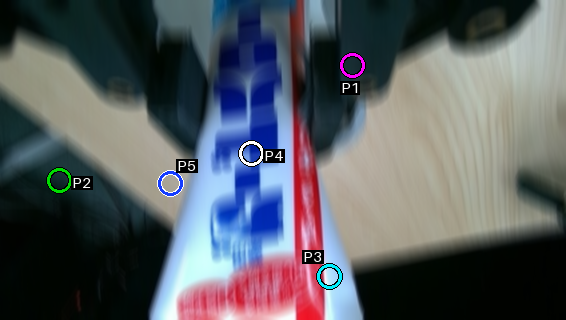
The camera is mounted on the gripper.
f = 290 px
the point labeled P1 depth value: 6.1 centimetres.
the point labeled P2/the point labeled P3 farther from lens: The point labeled P2.
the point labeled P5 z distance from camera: 35.9 centimetres.
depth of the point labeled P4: 7.6 centimetres.
